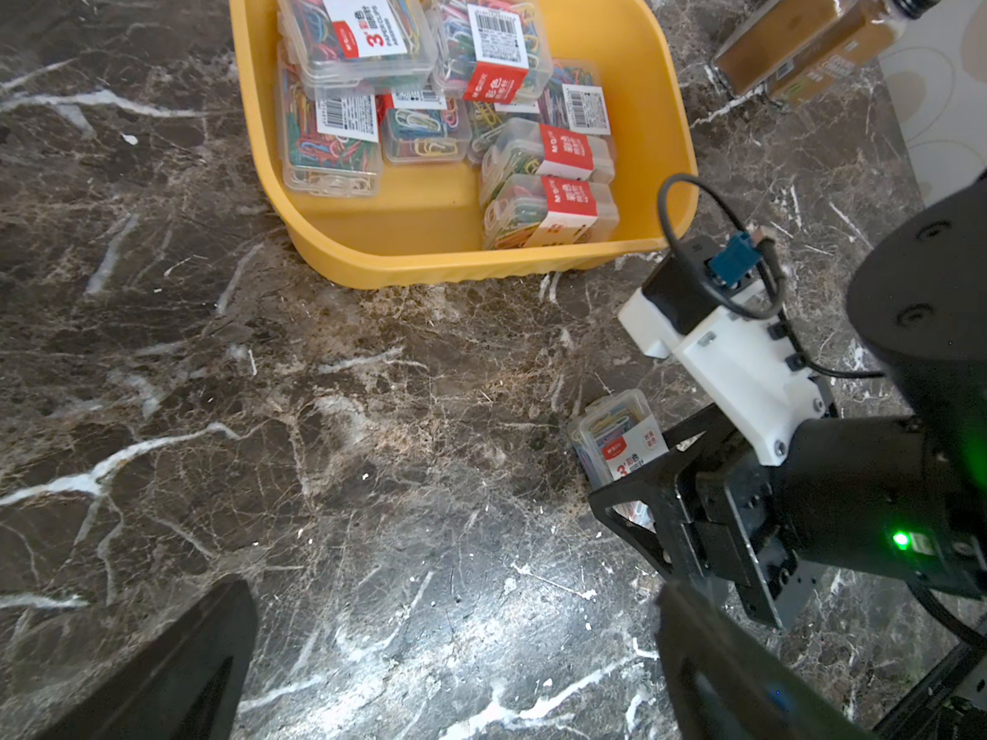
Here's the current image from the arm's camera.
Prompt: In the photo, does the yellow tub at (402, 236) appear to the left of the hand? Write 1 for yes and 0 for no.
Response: 1

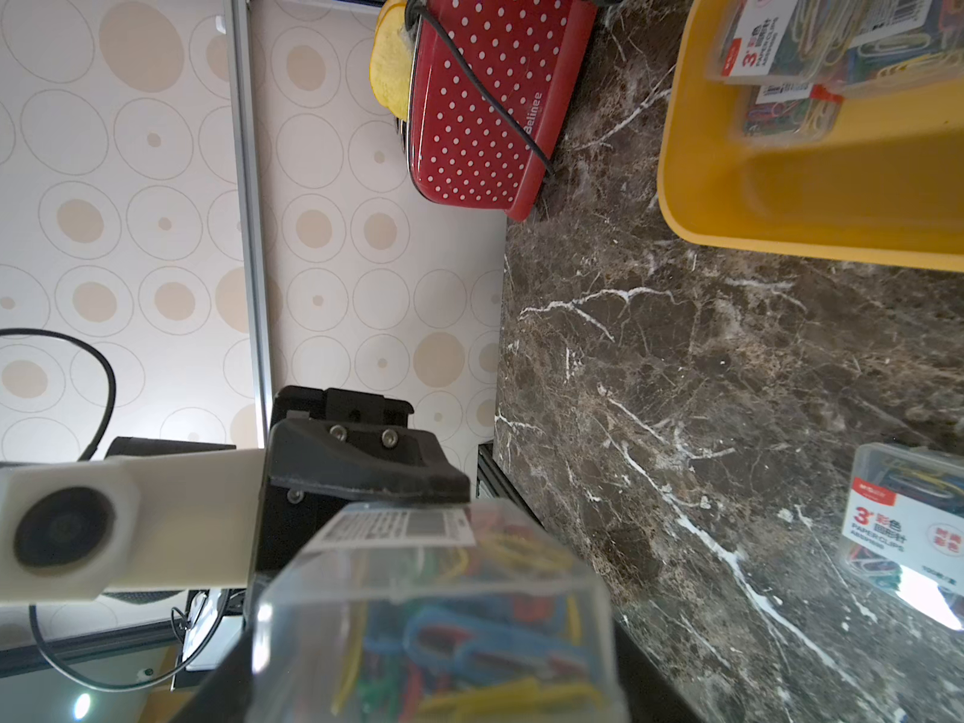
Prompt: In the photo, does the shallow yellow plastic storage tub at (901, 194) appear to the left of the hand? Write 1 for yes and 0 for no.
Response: 0

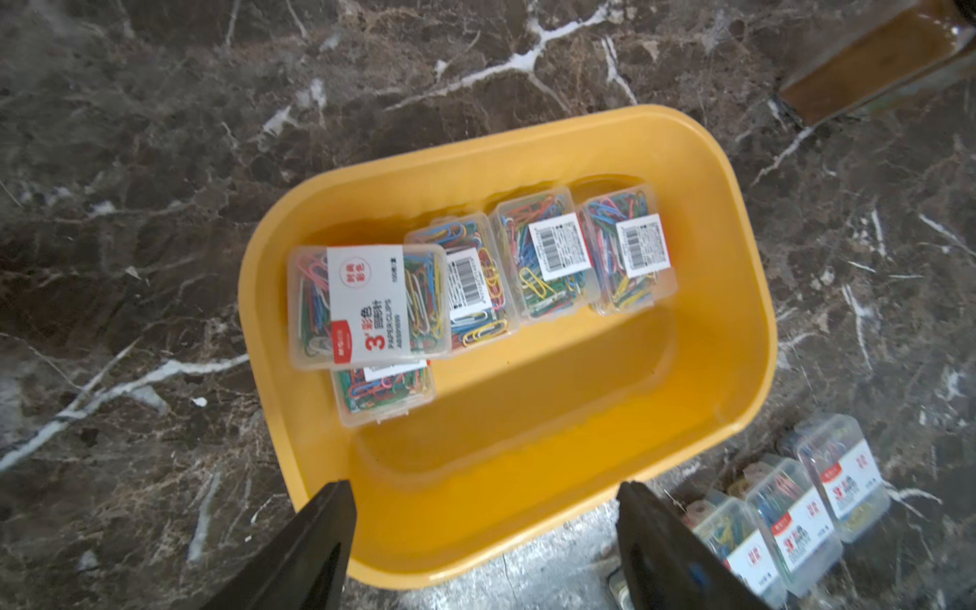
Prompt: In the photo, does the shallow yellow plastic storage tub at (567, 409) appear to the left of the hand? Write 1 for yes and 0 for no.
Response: 0

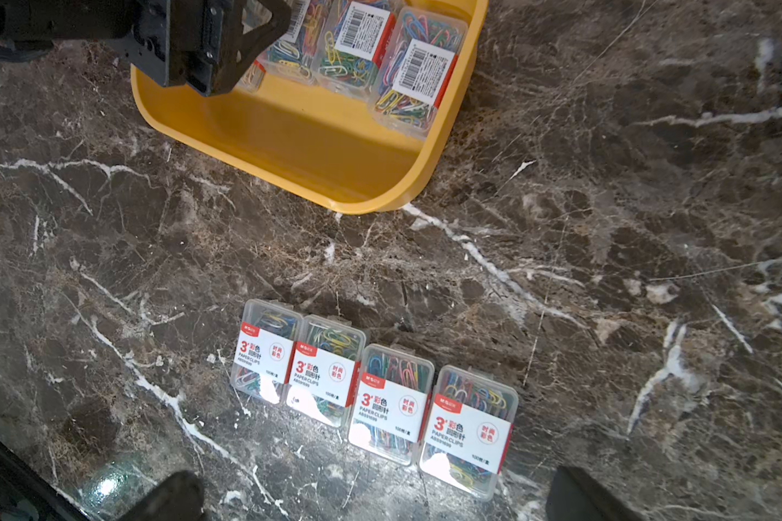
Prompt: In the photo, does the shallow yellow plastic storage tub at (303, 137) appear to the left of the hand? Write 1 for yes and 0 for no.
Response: 1

